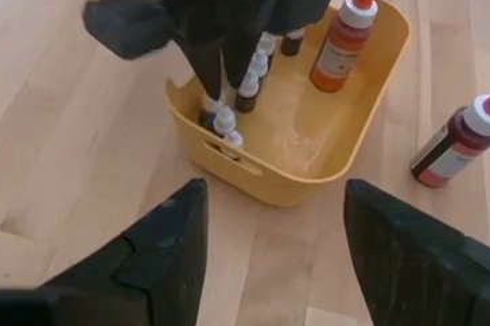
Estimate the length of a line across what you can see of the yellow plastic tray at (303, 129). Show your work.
True span ≈ 17.6 cm
Edges: (194, 161), (393, 69)
Span in the image = sqrt((393 - 194)^2 + (161 - 69)^2) = 219 px
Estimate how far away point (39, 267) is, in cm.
31.2
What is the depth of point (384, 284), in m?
0.083
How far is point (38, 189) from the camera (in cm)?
34.4
